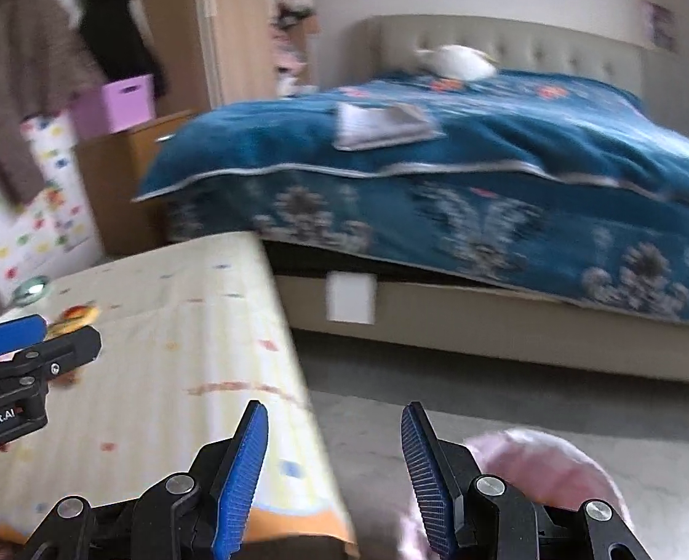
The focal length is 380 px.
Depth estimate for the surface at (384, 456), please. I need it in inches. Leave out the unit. 26.4
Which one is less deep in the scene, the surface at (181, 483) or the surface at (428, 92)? surface at (181, 483)
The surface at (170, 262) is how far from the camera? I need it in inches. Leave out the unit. 20.2
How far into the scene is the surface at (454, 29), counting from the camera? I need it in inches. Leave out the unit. 74.9
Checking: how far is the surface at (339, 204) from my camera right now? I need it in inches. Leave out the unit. 23.8
